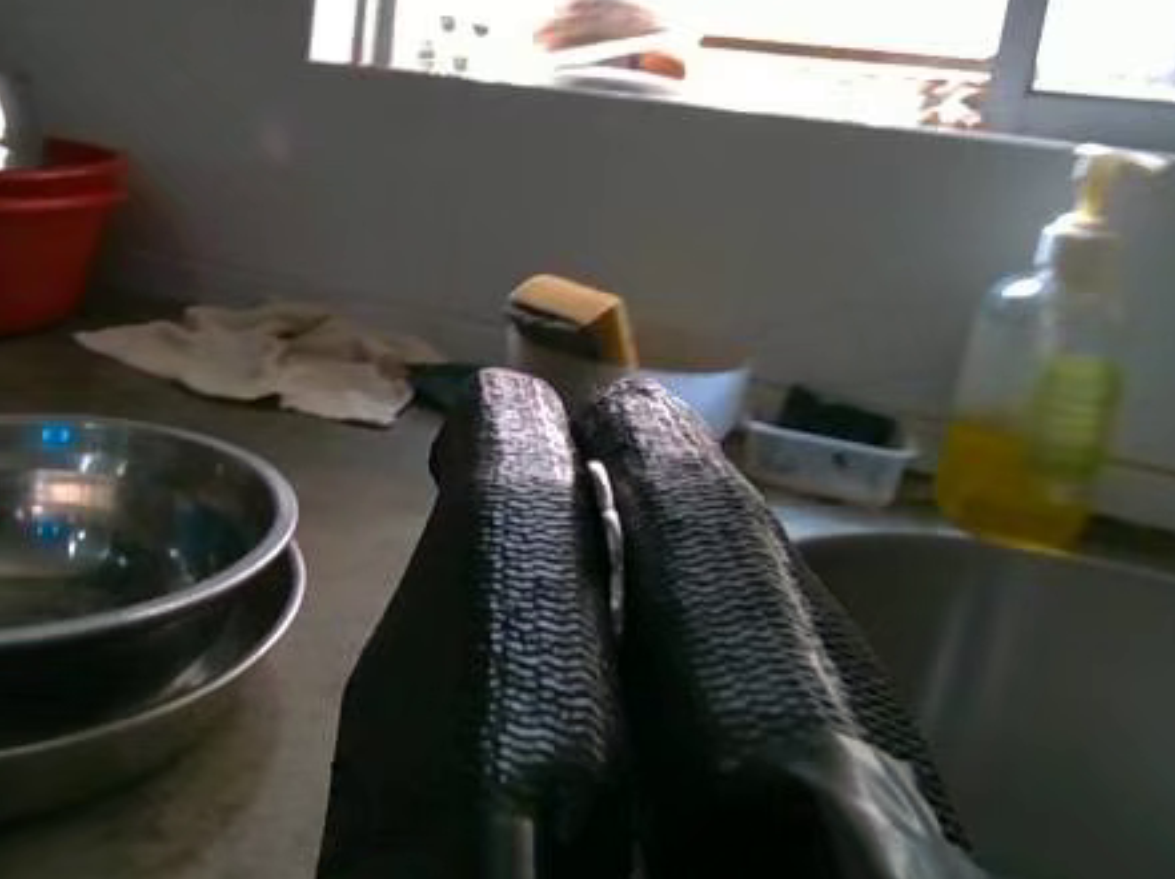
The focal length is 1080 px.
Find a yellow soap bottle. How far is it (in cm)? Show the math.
Location: (1029, 440)
Endpoints: (1005, 541), (1095, 147)
Apparent size = √((1095 - 1005)² + (541 - 147)²) = 404 px
True size ≈ 19.7 cm
Depth = focal length · true size / apparent size = 1080 · 19.7 / 404 = 52.7 cm
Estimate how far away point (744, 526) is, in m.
0.072
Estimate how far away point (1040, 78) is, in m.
0.647
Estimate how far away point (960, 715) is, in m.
0.529
